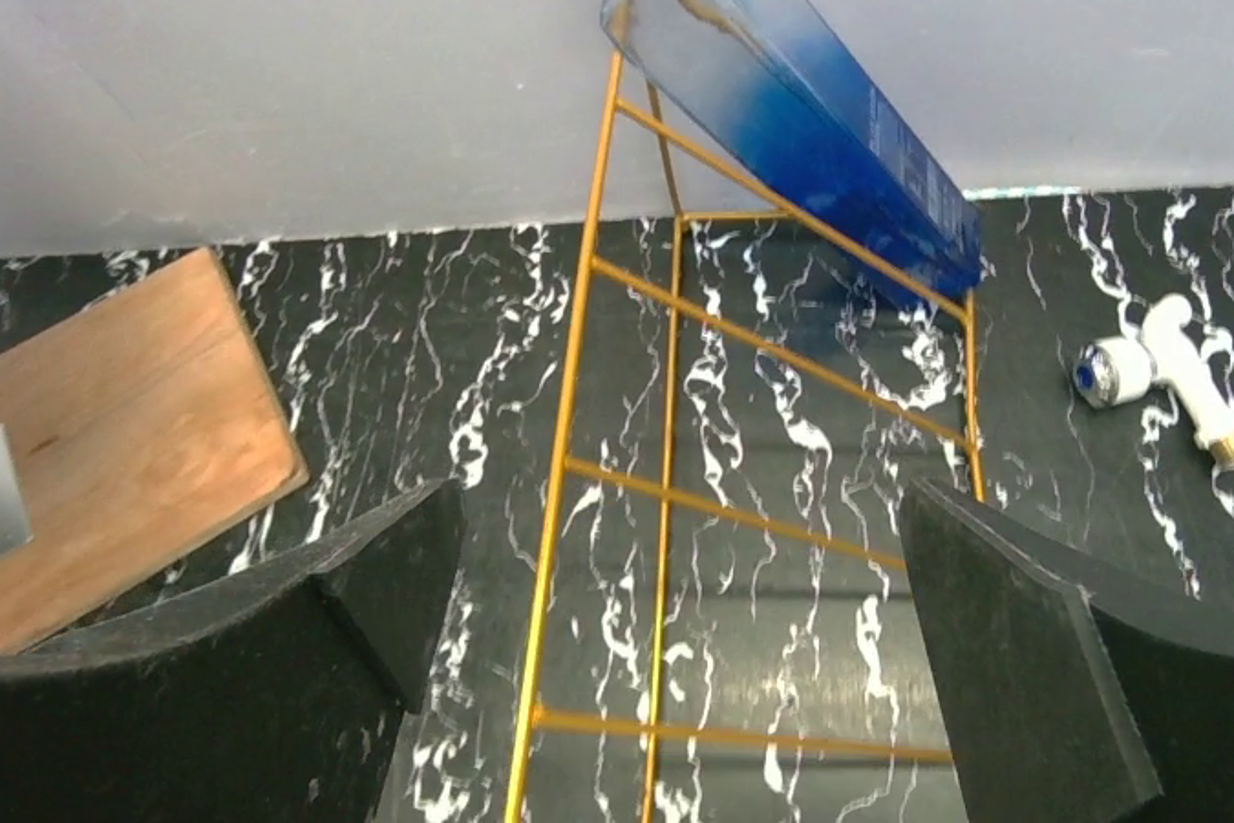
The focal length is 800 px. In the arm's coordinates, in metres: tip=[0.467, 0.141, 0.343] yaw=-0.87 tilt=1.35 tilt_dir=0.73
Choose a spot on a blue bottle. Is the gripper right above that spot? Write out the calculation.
Blue bottle: at (713, 22)
Going straight down, the gripper lands at: (752, 692)
Gap right in the image ≈ 0.004 m
Gap up in the image ≈ 0.244 m
Image right, in the arm's axes = (cos(yaw), sin(yaw)) = (cos(-0.87), sin(-0.87)) = (0.645, -0.764)
Image up, in the arm's axes = (-sin(yaw), cos(yaw)) = (0.764, 0.645)
Move = gap right · image right + gap up · image up = 0.004 · (0.645, -0.764) + 0.244 · (0.764, 0.645) = (0.189, 0.154) m
New position = tip + move = (0.467, 0.141) + (0.189, 0.154) = (0.656, 0.295) m
Distance to move = √(0.189² + 0.154²) = 0.244 m
Lined up (within 0.02 m)? 0.244 ≥ 0.02, so no
